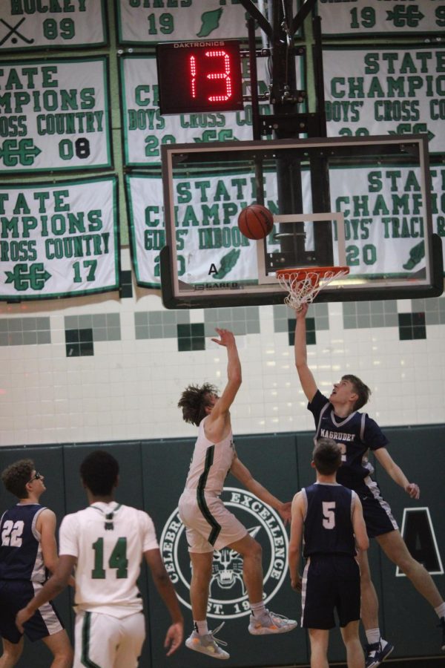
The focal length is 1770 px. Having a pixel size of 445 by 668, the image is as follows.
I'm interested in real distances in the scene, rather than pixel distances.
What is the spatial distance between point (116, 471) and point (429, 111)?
8814 millimetres

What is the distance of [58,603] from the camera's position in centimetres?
1731

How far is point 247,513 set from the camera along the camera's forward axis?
17.6 m

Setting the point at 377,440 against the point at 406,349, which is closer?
the point at 377,440

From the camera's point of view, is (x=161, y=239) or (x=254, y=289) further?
(x=161, y=239)

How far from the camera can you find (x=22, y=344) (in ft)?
58.7

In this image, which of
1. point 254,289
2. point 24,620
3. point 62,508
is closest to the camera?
point 24,620

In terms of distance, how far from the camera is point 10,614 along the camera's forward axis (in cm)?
1284

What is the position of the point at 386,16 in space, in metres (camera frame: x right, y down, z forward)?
(1.68, -3.24, 18.11)

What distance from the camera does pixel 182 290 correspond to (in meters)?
13.1

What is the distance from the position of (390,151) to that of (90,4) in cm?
544

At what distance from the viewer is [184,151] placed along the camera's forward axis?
13239mm

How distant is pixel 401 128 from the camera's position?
17.9 m

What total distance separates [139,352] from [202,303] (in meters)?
4.85

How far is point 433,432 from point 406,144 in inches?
189

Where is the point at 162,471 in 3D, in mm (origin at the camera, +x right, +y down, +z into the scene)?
(-594, 1353, 17426)

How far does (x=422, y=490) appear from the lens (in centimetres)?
1753

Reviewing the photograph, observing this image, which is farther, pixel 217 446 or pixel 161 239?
pixel 161 239

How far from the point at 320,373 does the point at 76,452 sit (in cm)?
257

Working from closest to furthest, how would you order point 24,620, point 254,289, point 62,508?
point 24,620 → point 254,289 → point 62,508

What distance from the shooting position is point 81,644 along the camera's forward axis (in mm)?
9725

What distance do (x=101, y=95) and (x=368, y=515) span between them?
600 centimetres

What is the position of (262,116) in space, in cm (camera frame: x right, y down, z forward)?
(31, -167, 1368)
